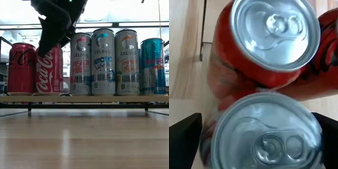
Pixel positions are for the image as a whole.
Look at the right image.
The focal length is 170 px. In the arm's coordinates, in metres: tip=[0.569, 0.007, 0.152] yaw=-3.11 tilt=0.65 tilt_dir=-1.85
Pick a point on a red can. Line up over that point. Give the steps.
Red can: at (263, 138)
Spot straight below the gripper: (258, 122)
Gap right in the picture ≈ -0.005 m, ignoring height (the point only appears right of the landing spot because of the viewpoint)
Gap up in the picture ≈ -0.010 m
Picture right, in the arm's axes = (cos(yaw), sin(yaw)) = (cos(-3.11), sin(-3.11)) = (-1.000, -0.032)
Picture up, in the arm's axes = (-sin(yaw), cos(yaw)) = (0.032, -1.000)
Move = gap right * picture right + gap up * picture up = -0.005 * (-1.000, -0.032) + (-0.010) * (0.032, -1.000) = (0.005, 0.010) m
Goal = tip + move = (0.569, 0.007) + (0.005, 0.010) = (0.574, 0.017) m
Distance to move = sqrt(0.005^2 + 0.010^2) = 0.011 m
Lined up to begin with (within 0.02 m)? 0.011 < 0.02, so yes
